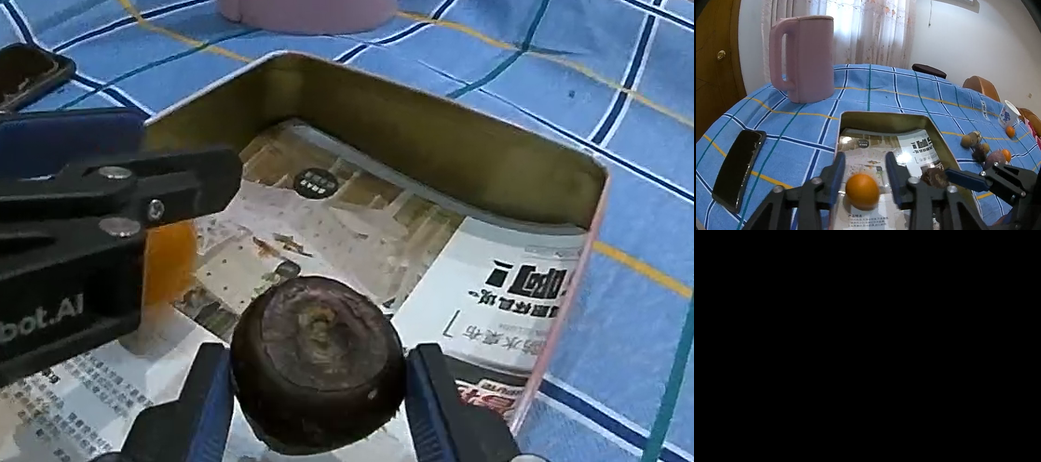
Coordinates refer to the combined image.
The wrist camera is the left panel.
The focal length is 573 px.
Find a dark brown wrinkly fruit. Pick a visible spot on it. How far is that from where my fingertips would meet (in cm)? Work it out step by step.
Where the fingertips would meet: at (318, 368), depth ≈ 12.9 cm
Dark brown wrinkly fruit: at (321, 376), depth ≈ 11.1 cm
Ahead = object depth - fingertip depth = 11.1 - 12.9 = -1.8 cm
Right of the fingertips ≈ 0.0 cm
Down from the fingertips ≈ -0.3 cm
Distance = sqrt(ahead^2 + right^2 + down^2) = sqrt((-1.8)^2 + 0.0^2 + (-0.3)^2) = 1.8 cm
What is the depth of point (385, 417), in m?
0.11
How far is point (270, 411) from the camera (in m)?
0.11
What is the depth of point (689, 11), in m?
0.33
